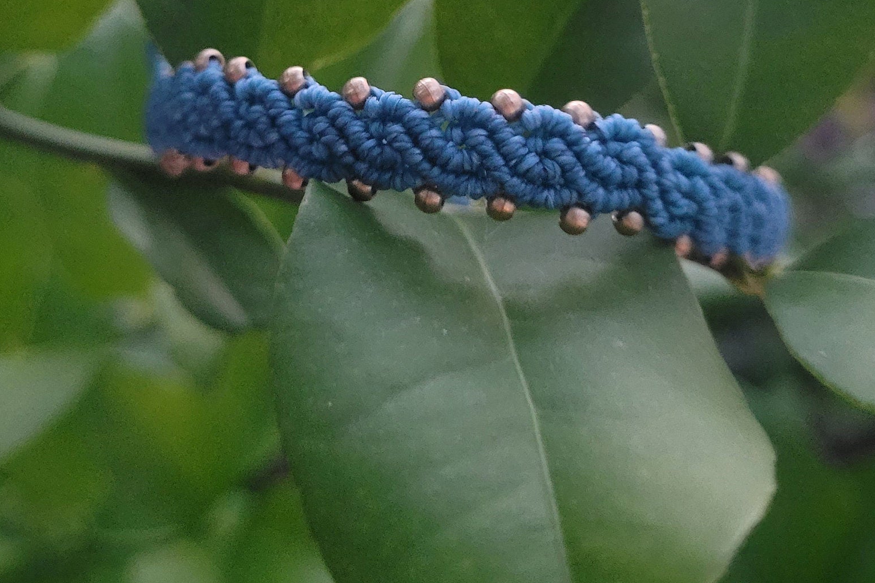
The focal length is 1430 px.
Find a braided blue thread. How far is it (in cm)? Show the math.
Position in the image: (469, 154)
Opposite edges: (151, 100), (788, 211)
Apparent size = sqrt((788 - 151)**2 + (211 - 100)**2) = 647 px
True size ~ 6.2 cm
Distance from the camera = focal length * true size / apparent size = 1430 * 6.2 / 647 = 13.7 cm
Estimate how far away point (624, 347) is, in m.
0.126
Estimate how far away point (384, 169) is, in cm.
13.5
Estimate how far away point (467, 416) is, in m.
0.119
